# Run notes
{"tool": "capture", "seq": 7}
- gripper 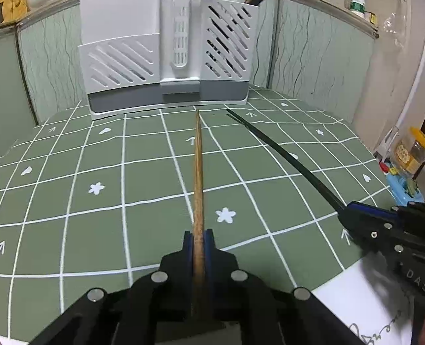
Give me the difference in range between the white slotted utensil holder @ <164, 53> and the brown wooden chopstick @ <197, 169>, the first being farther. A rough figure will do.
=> approx. 6 centimetres
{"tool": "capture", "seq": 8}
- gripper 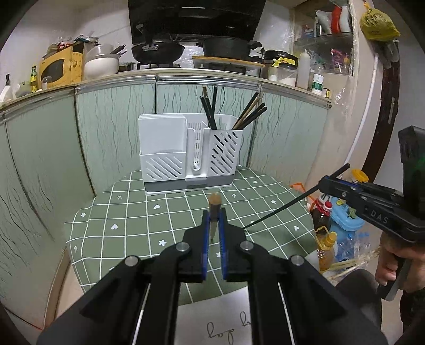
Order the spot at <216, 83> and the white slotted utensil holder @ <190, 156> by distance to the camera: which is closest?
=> the white slotted utensil holder @ <190, 156>
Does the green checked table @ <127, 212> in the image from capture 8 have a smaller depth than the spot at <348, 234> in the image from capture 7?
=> nope
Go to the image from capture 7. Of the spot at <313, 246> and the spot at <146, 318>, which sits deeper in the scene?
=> the spot at <313, 246>
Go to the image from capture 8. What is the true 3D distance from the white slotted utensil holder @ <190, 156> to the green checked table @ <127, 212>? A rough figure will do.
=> approx. 19 centimetres
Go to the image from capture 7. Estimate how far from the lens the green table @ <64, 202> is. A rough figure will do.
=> approx. 13 centimetres
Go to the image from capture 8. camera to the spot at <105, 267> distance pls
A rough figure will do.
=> approx. 20 centimetres
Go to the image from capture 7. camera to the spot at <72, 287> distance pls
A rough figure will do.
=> approx. 9 centimetres
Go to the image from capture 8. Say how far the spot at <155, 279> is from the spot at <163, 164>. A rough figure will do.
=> approx. 32 centimetres
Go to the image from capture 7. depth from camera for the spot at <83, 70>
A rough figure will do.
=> approx. 20 centimetres
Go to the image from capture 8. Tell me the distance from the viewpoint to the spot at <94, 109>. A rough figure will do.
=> approx. 58 centimetres
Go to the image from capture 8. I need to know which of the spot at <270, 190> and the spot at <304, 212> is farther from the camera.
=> the spot at <270, 190>
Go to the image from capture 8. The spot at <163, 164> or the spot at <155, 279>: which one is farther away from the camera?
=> the spot at <163, 164>
